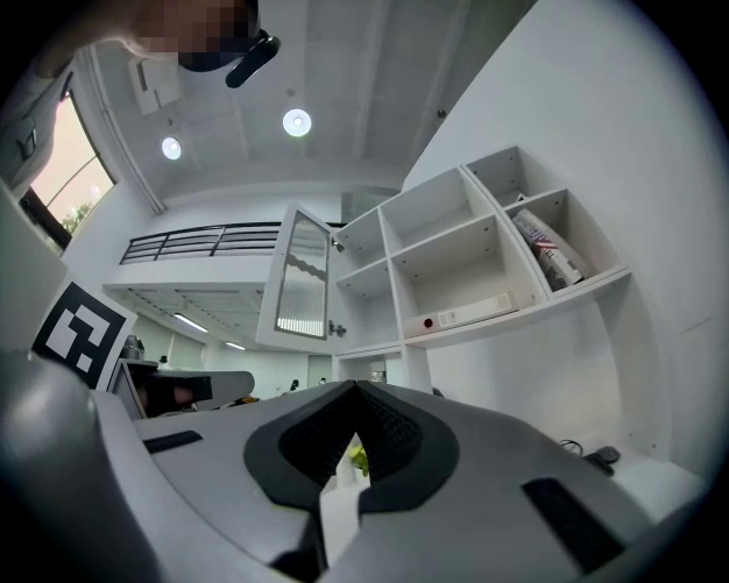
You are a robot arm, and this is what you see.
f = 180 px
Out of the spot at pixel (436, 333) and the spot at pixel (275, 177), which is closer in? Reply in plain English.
The nearer to the camera, of the spot at pixel (436, 333) and the spot at pixel (275, 177), is the spot at pixel (436, 333).
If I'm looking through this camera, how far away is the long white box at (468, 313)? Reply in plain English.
The distance between the lens and the long white box at (468, 313) is 0.43 meters.
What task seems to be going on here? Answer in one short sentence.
A gripper is being used near a white shelving unit with an open door, but the exact task isn't clear.
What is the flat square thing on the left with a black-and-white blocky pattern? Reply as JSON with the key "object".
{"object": "fiducial marker"}
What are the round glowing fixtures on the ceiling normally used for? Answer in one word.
Lighting
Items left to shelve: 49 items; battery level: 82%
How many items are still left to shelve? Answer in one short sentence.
There are 49 items left to shelve.
